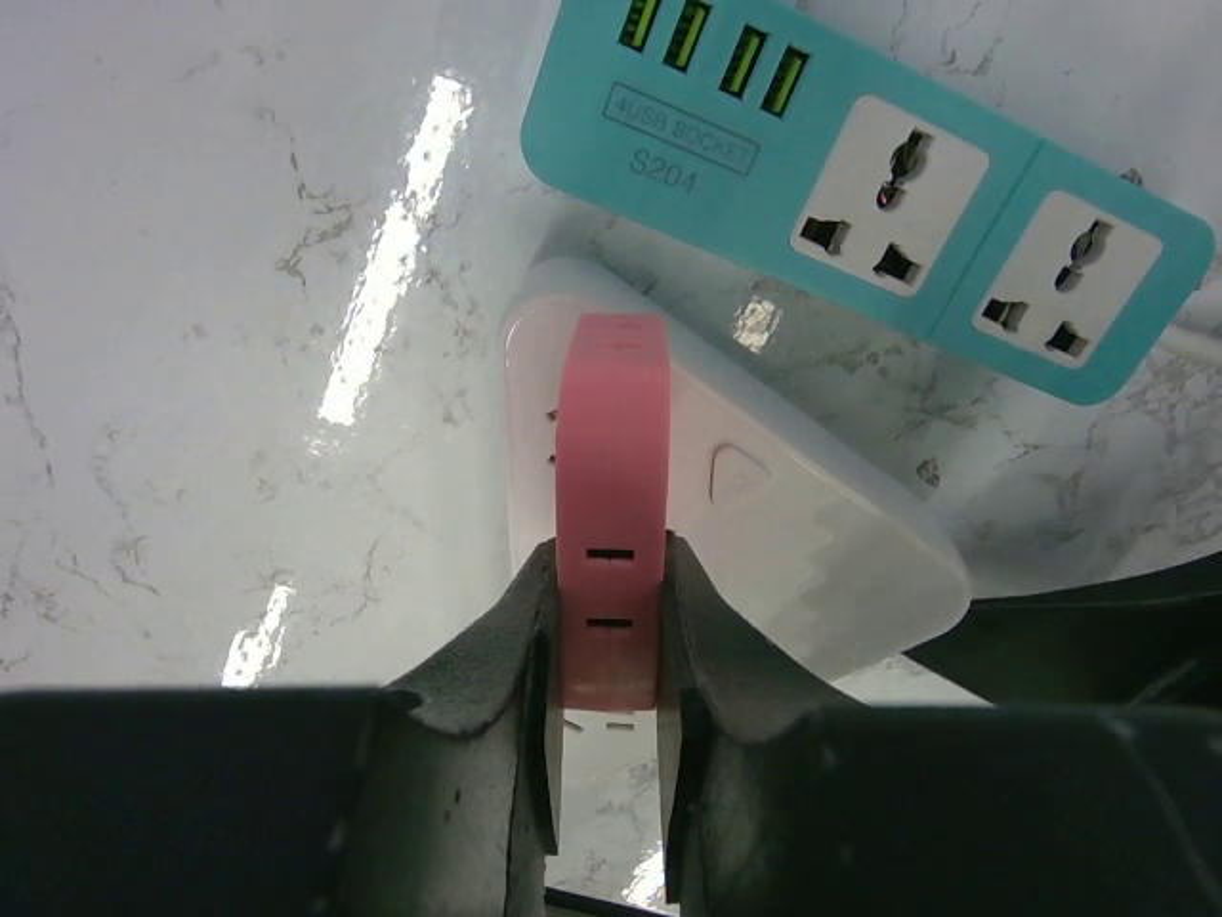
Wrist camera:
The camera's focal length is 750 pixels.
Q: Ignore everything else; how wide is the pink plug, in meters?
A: About 0.016 m
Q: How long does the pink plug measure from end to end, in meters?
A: About 0.069 m
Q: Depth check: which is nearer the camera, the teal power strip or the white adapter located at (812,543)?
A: The teal power strip
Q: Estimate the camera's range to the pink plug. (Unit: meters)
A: About 0.107 m
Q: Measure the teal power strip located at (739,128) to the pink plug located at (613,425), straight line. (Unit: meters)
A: About 0.082 m
